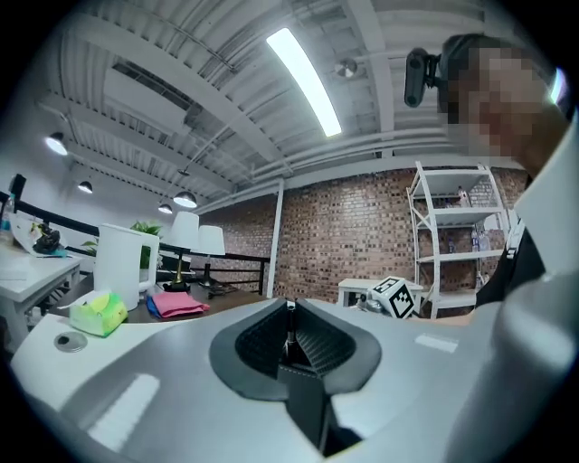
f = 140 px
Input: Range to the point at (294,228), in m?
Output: Around 2.558 metres.
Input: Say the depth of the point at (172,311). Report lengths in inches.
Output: The point at (172,311) sits about 11.5 inches away.
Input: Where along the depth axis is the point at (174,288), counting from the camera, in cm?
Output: The camera is 44.6 centimetres from the point at (174,288).
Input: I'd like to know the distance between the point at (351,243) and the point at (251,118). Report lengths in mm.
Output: Somewhere around 2632 millimetres.
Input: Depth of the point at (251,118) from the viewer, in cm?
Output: The camera is 188.9 centimetres from the point at (251,118).
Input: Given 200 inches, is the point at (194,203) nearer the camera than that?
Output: yes
